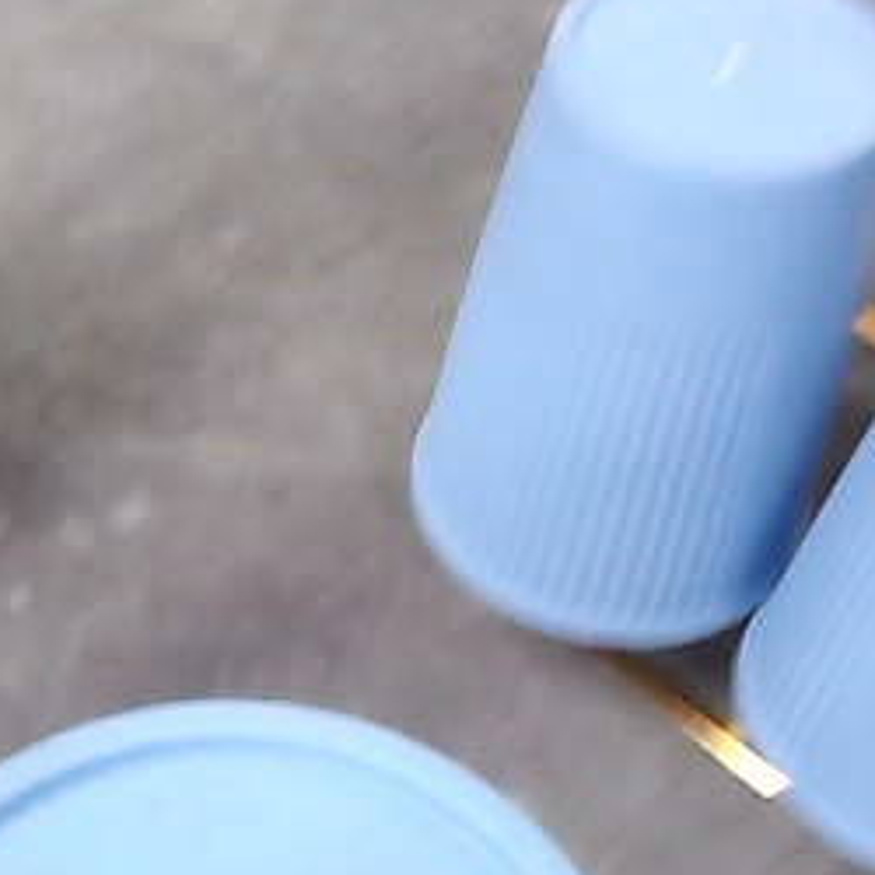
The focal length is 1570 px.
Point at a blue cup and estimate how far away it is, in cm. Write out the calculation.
Position in the image: (621, 432)
Edges: (485, 236), (846, 349)
Size in pixels = √((846 − 485)² + (349 − 236)²) = 378 px
Actual size ≈ 6.4 cm
Depth = focal length × actual size ÷ size in pixels = 1570 × 6.4 ÷ 378 = 26.6 cm
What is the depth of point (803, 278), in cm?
25.0
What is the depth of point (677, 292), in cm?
25.1
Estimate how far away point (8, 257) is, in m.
0.442
